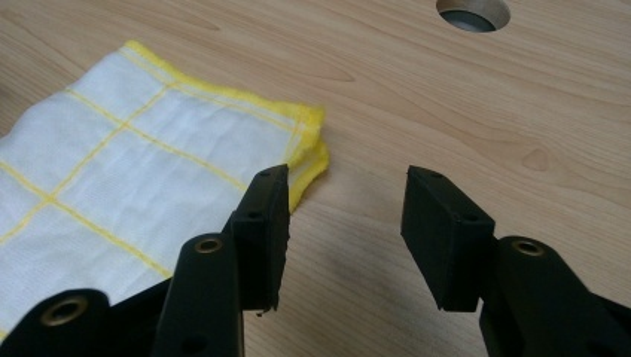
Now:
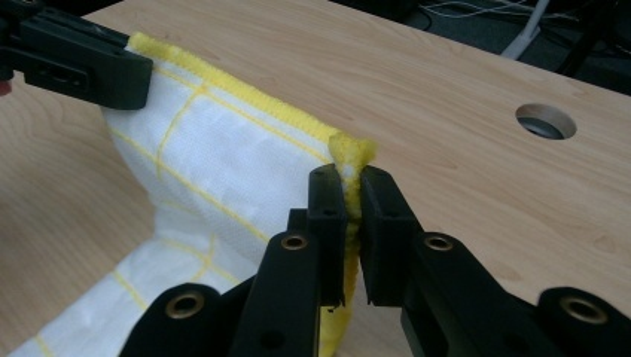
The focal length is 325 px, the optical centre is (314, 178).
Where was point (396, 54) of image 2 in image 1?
out of view
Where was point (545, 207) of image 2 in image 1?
[465, 120]
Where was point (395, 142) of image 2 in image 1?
[273, 54]
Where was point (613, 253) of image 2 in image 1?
[545, 171]
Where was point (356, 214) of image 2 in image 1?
on the gripper
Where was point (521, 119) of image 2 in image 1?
[445, 13]
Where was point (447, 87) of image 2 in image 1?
out of view
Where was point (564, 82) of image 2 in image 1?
out of view
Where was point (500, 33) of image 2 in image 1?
out of view
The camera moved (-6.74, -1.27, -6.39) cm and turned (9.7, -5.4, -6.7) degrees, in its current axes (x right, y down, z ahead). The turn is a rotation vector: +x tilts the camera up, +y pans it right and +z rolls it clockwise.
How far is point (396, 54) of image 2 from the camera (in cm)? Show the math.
Match in image 1: out of view, so can't triangulate
Depth by eye ≈ 36.5 cm
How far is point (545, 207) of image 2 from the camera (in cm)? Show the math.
Match in image 1: (465, 120)
Lens distortion: small
Without the rotation = (465, 120) rotated by (-9.7, 5.4, 6.7) degrees = (505, 194)
Disparity in x = 505 - 545 = -40 px
Pixels from centre = 505 - 314 = 191 px
Depth = (focal length * move right - pixels from centre * move ahead) / disparity = (325 * (-6.74) - 191 * (-6.39)) / (-40) = (-2190.5 - (-1220.49)) / (-40) = -970.01 / (-40) = 24.3 cm
